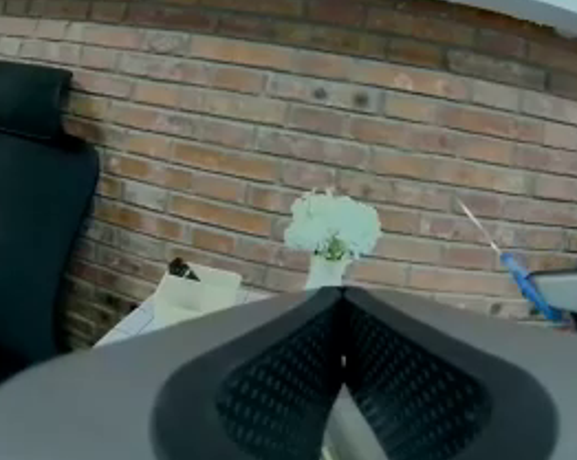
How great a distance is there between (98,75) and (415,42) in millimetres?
739

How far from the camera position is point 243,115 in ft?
2.175

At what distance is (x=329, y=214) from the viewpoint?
46.7cm

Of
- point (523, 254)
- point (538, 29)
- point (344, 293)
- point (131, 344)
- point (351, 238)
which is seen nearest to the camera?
point (131, 344)

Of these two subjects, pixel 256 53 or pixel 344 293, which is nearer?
pixel 344 293

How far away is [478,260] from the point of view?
2.215 feet

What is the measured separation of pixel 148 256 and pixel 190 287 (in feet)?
0.933

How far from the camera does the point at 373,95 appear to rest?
23.83 inches

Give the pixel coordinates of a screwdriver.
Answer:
[518, 282]

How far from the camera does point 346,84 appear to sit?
0.607m

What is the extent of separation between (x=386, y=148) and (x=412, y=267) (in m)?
0.265

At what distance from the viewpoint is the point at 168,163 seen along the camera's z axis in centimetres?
72.6

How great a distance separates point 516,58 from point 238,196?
2.201ft

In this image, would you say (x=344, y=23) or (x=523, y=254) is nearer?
(x=344, y=23)

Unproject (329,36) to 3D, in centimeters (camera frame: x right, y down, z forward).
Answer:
(7.5, -38.4, 58.1)

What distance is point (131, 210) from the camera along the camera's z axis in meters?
0.778

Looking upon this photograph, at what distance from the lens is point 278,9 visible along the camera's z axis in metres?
0.581

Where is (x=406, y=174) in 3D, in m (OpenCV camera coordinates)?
(0.239, -0.105, 0.644)
